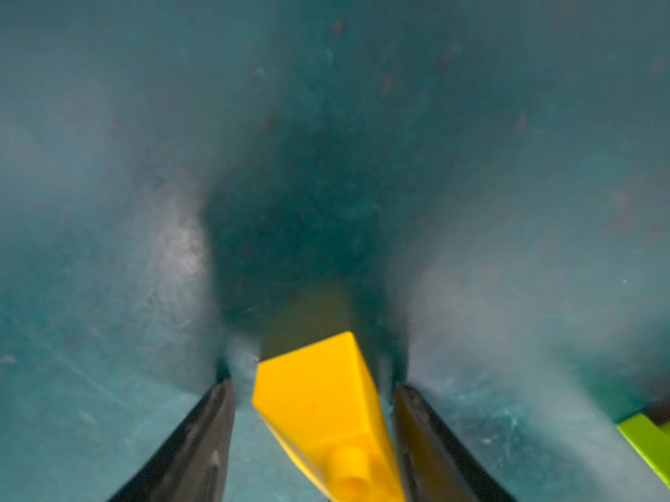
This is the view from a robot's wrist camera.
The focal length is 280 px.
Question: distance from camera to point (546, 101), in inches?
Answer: 2.5 in

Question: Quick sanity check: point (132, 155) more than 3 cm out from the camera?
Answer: yes

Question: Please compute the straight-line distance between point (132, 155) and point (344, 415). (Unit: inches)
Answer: 3.0 in

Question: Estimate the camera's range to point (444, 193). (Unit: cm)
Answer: 7.0 cm

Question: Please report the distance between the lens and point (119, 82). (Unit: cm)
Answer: 5.4 cm

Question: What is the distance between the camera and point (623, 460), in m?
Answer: 0.123 m

